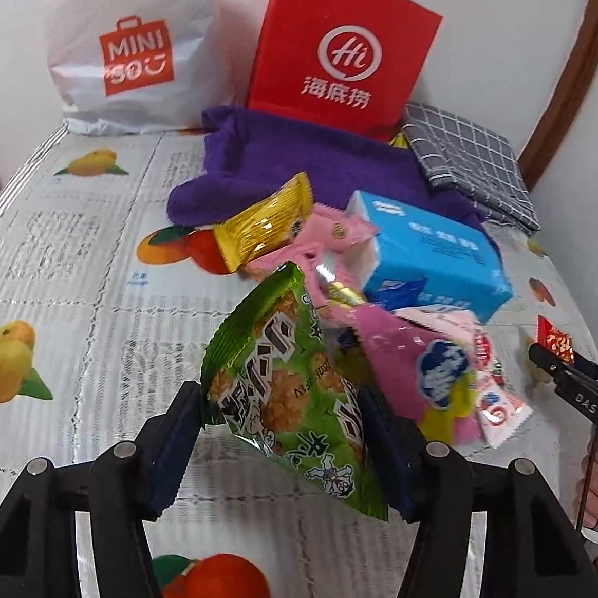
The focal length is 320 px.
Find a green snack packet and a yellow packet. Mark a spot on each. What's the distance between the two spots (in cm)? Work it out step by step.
Green snack packet: pixel (286, 392), depth ≈ 8.8 cm
Yellow packet: pixel (265, 230), depth ≈ 22.1 cm
Difference in the image plane ≈ 8.0 cm
Depth difference = 22.1 - 8.8 = 13.3 cm
Distance = sqrt(difference in the image plane^2 + depth difference^2) = sqrt(8.0^2 + 13.3^2) = 15.5 cm
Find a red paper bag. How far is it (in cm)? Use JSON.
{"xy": [337, 53], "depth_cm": 30.8}
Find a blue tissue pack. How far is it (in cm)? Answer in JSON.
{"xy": [432, 259], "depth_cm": 21.6}
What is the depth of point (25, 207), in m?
0.224
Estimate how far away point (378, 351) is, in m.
0.158
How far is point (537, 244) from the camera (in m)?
0.477
